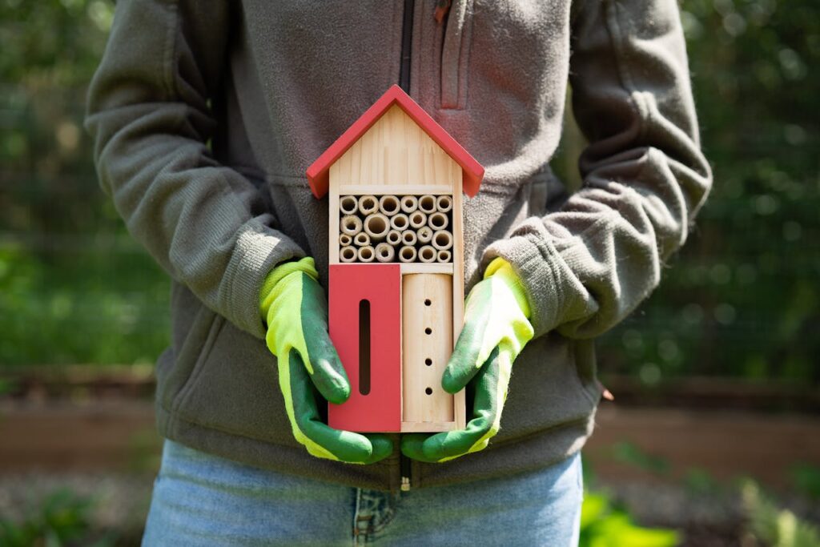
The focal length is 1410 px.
Depth to the ribbed cuff seen at (253,272), please. Round it. Reply in plain English.
Maybe 118 cm.
What's the overall length of the wooden side panel seen at (459,289)? Round it. Reply in plain English.
I'd put the wooden side panel seen at (459,289) at 20 cm.
How far would I have to move to get from the wooden side panel seen at (459,289) to the ribbed cuff seen at (253,272) in a straight line? Round it. Reply in plain English.
Roughly 17 cm.
If I drew a straight line from the green gardening glove seen at (311,363) to the yellow glove cuff seen at (510,281), how long would it be? Round it. Reply in plain English.
That's roughly 19 cm.
